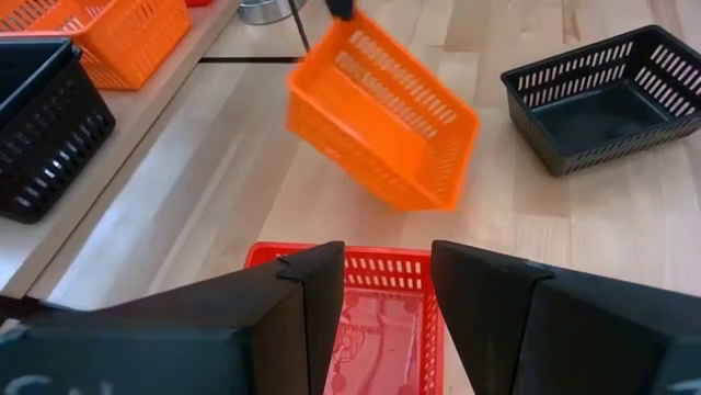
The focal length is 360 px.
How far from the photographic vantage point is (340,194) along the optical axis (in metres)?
0.382

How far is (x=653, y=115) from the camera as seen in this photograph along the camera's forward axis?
367 mm

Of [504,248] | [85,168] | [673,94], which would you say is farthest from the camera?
[673,94]

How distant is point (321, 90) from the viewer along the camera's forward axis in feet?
1.000

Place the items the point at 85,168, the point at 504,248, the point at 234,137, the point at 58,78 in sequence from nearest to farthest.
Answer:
1. the point at 58,78
2. the point at 85,168
3. the point at 504,248
4. the point at 234,137

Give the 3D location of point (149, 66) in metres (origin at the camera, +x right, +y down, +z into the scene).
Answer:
(-0.170, -0.111, 0.292)

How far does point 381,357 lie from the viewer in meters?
0.274

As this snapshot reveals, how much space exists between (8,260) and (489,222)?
35.2cm

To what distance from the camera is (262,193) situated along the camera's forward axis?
0.405m

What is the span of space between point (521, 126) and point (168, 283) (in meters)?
0.399

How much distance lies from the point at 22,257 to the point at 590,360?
27.9 centimetres

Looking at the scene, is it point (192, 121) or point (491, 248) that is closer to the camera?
point (491, 248)

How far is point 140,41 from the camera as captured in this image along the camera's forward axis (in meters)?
0.277

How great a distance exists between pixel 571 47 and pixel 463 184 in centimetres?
27.5

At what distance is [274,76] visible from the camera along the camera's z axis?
55.4 cm

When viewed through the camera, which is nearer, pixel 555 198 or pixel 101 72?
pixel 101 72

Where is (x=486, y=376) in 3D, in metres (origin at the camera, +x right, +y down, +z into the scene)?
(0.029, 0.039, 0.077)

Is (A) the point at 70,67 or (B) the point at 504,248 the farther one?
(B) the point at 504,248

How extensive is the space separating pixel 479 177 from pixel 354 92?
0.152 m

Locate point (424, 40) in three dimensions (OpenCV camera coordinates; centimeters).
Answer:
(10.7, -24.3, 53.5)

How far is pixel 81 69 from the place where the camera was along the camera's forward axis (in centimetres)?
22.2

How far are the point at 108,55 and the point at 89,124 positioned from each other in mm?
58

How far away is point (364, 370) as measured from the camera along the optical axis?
0.271m
